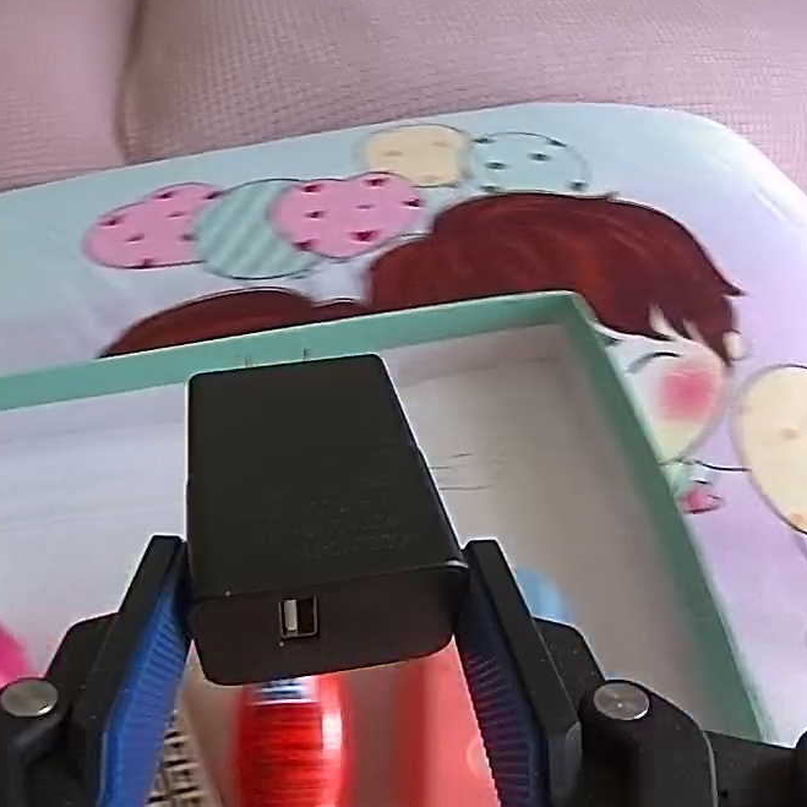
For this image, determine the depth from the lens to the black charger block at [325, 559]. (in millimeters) Somewhere near 106mm.
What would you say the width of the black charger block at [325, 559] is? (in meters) About 0.039m across.
